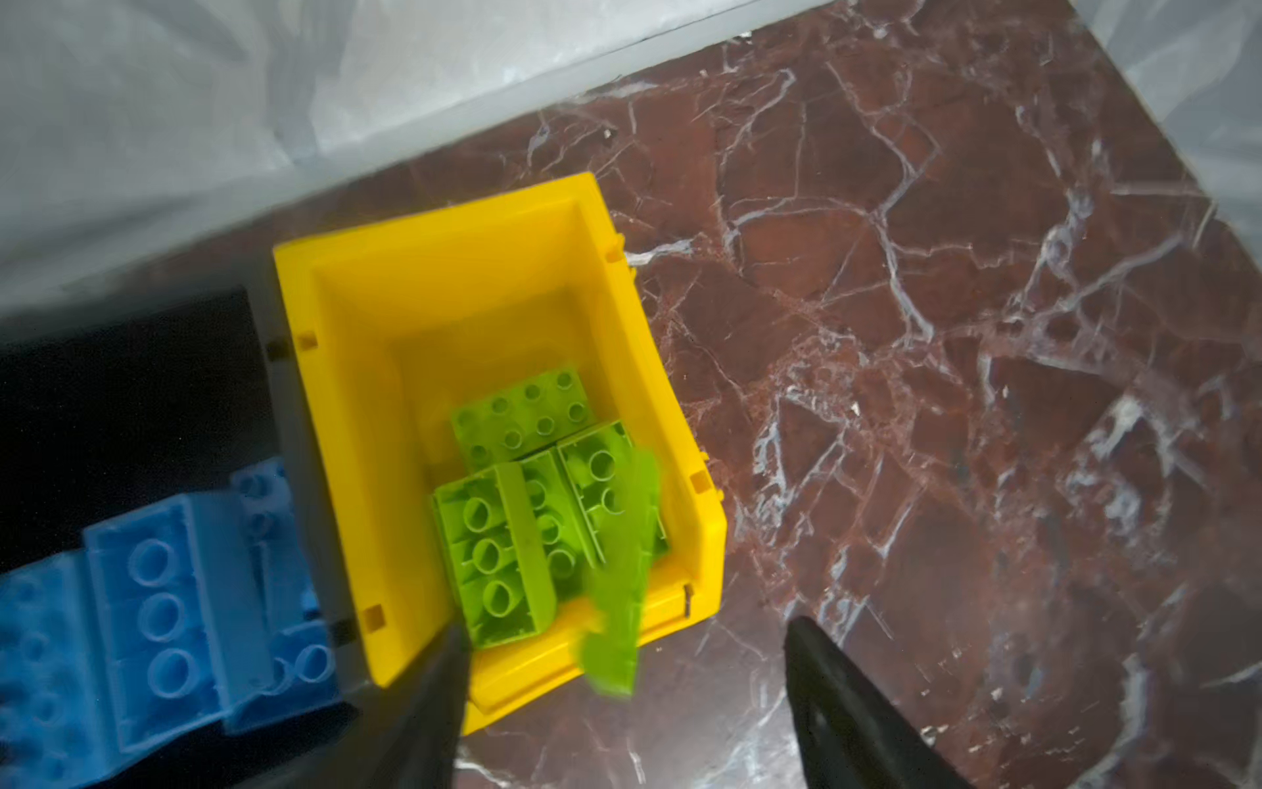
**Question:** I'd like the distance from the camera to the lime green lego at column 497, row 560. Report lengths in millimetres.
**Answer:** Looks like 187 millimetres.

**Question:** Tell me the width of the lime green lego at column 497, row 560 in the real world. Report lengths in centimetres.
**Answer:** I'd say 4.0 centimetres.

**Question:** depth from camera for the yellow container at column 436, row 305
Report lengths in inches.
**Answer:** Depth: 8.2 inches.

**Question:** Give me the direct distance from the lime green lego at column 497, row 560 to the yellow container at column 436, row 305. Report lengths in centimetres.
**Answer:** Around 11.3 centimetres, point to point.

